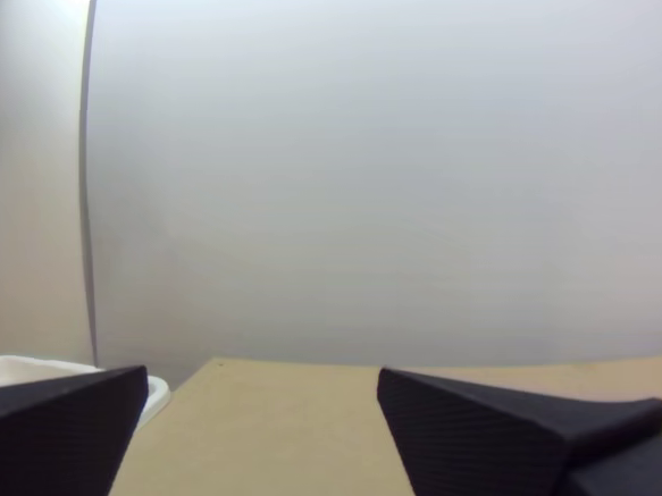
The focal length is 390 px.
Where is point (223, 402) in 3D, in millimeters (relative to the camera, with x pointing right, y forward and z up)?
(-112, 383, -165)

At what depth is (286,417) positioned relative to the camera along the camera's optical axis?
359 millimetres

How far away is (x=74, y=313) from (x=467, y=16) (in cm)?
102.7

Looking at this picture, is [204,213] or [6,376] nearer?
[6,376]

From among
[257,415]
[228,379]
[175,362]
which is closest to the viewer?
[257,415]

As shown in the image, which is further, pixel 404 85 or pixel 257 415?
pixel 404 85

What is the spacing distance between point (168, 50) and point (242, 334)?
58.0 centimetres

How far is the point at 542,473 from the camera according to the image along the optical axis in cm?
4.9

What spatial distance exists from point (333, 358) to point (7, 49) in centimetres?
112.5

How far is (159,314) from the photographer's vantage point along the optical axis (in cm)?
72.6

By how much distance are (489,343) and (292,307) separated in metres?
0.372

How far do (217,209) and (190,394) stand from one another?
0.379 meters

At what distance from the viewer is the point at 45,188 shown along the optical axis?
0.714m

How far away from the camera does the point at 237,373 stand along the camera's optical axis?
0.458 meters

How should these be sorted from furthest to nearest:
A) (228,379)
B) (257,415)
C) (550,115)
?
(550,115) → (228,379) → (257,415)

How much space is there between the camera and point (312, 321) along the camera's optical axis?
2.274 ft

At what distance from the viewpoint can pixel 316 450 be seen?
306 millimetres

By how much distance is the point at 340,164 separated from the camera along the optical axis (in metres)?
0.655

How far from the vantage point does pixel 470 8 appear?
594mm

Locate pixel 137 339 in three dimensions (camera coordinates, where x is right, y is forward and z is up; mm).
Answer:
(-404, 738, -193)

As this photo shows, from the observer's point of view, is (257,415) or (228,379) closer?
(257,415)

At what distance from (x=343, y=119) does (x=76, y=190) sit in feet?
1.878

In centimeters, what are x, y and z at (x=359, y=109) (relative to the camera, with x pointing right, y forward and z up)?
(5.4, 64.0, 23.5)
